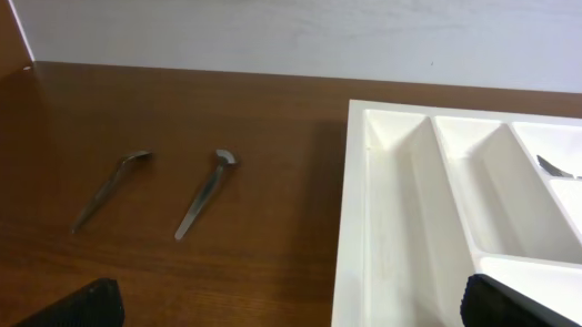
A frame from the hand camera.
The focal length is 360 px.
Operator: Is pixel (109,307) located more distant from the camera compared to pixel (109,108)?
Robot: no
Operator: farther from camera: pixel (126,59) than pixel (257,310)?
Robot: yes
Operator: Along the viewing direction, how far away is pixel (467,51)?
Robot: 21.9 inches
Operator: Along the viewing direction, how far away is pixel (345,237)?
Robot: 9.9 inches
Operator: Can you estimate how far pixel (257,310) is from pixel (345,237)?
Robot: 3.3 inches
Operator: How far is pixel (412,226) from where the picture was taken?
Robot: 13.2 inches
